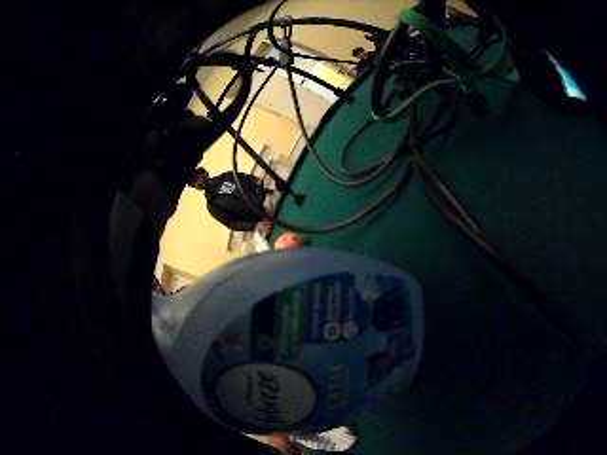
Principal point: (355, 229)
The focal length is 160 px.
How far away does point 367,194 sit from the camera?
17.6 centimetres

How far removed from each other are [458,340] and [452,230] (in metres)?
0.073

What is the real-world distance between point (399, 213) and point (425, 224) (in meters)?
0.029

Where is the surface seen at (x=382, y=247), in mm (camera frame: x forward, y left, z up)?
(137, -23, -16)

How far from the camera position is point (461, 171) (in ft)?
0.302

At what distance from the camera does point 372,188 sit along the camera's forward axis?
0.171 m

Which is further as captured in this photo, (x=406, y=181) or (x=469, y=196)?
(x=406, y=181)

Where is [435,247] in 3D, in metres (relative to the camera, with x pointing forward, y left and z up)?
(0.098, -0.055, -0.012)

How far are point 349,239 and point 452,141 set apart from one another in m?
0.147

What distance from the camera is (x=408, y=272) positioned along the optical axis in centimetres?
11.0

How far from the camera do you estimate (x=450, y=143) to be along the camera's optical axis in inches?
4.02

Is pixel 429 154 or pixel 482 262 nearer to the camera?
pixel 482 262

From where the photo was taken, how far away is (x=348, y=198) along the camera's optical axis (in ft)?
0.683

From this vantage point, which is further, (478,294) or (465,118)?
(465,118)

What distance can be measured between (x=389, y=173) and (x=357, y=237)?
3.04 inches

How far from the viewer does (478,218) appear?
3.04 inches

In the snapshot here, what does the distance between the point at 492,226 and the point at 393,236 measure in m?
0.079

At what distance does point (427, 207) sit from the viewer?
0.110 metres

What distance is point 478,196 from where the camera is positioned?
80 mm

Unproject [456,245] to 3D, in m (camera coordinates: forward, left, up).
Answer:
(0.086, -0.064, -0.010)

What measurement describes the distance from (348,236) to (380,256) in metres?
0.059
